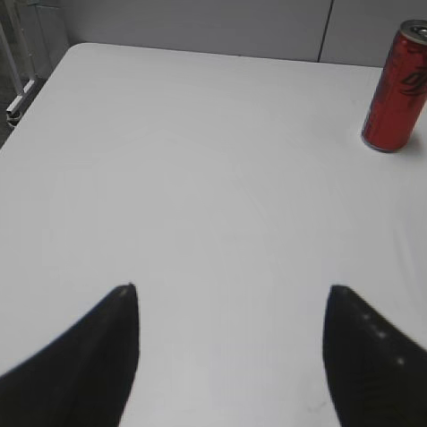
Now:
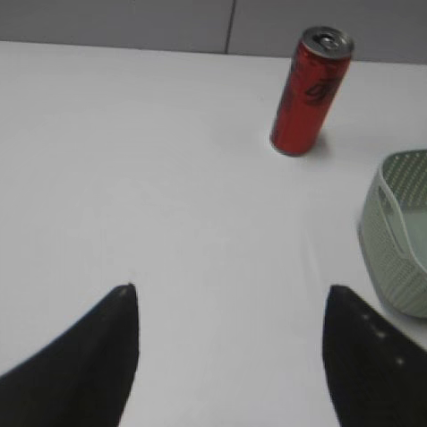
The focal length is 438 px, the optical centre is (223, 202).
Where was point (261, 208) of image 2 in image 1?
[351, 195]
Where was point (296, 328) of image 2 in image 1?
[386, 305]
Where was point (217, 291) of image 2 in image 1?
[306, 264]
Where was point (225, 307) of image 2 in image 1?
[312, 279]
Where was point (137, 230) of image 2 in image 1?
[231, 206]
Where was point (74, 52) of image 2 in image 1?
[182, 60]
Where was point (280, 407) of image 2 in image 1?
hidden
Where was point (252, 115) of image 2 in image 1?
[344, 115]
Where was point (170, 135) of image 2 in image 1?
[264, 129]
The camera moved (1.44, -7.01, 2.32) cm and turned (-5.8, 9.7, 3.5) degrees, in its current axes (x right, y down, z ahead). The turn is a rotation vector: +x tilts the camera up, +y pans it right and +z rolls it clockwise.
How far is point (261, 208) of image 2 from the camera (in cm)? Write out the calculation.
Same point in image 1: (351, 195)
Lens distortion: small
Corrected for the turn = (351, 195) rotated by (5.8, -9.7, -3.5) degrees = (272, 146)
Disparity in y = 146 - 208 = -62 px
Pixels from centre = 146 - 202 = -56 px
Depth = (focal length * move down - pixels from centre * move ahead) / disparity = (438 * (-7.01) - (-56) * 2.32) / (-62) = (-3070.38 - (-129.92)) / (-62) = -2940.46 / (-62) = 47.4 cm
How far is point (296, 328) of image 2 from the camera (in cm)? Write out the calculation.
Same point in image 1: (386, 305)
Lens distortion: small
Corrected for the turn = (386, 305) rotated by (5.8, -9.7, -3.5) degrees = (308, 248)
Disparity in y = 248 - 328 = -80 px
Pixels from centre = 248 - 202 = 46 px
Depth = (focal length * move down - pixels from centre * move ahead) / disparity = (438 * (-7.01) - 46 * 2.32) / (-80) = (-3070.38 - 106.72) / (-80) = -3177.1 / (-80) = 39.7 cm
